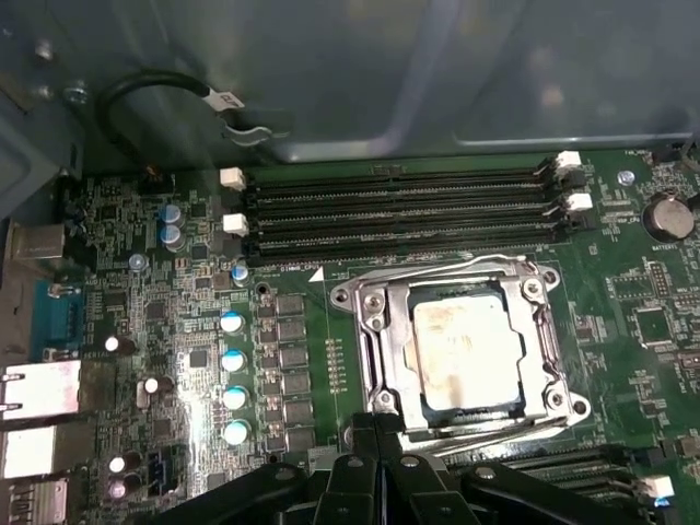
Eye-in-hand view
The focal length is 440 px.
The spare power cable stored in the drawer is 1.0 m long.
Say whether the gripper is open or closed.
It looks closed.

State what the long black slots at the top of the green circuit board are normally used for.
They are normally used to hold memory modules.

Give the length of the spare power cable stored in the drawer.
The spare power cable is 1.0 m long.

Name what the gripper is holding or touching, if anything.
Nothing clearly visible

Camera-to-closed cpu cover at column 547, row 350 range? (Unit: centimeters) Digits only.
18

